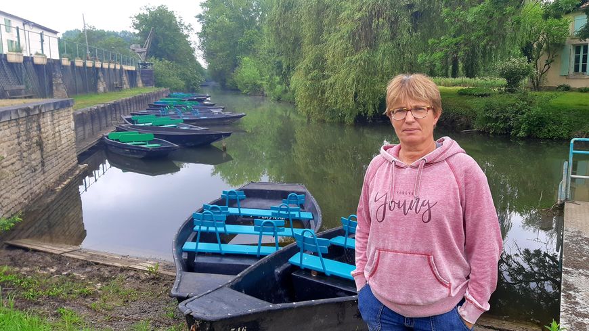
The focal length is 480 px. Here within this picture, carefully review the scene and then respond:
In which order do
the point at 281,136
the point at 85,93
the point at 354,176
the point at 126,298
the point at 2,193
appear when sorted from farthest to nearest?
the point at 85,93 → the point at 281,136 → the point at 354,176 → the point at 2,193 → the point at 126,298

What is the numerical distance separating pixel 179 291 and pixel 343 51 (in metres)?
15.4

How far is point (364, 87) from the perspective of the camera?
18438 mm

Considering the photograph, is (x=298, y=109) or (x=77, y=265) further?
(x=298, y=109)

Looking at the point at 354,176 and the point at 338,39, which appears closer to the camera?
the point at 354,176

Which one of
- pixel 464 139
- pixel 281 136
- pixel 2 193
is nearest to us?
pixel 2 193

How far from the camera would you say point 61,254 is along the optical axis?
6.24 metres

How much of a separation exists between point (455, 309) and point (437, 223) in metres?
0.33

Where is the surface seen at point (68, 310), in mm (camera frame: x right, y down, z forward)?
(-2117, 1358, 4531)

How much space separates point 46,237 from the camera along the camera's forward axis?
7676 millimetres

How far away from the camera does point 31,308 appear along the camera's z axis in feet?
14.6

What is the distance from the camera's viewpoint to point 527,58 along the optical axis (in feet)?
68.2

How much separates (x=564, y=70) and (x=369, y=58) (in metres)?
8.75

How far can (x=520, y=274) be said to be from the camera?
607cm

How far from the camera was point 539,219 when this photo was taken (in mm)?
8141

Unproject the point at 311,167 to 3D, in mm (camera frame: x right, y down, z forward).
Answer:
(470, 58, 13688)

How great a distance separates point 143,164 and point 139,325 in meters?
10.8

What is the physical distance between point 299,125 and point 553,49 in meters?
11.4

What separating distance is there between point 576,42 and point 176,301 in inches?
806

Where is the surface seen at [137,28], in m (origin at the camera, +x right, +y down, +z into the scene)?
(-16.47, -14.44, 50.78)

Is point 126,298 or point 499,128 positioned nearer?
point 126,298

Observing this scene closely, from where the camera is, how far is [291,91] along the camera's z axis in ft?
96.4

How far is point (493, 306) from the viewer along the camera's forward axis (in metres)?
5.34
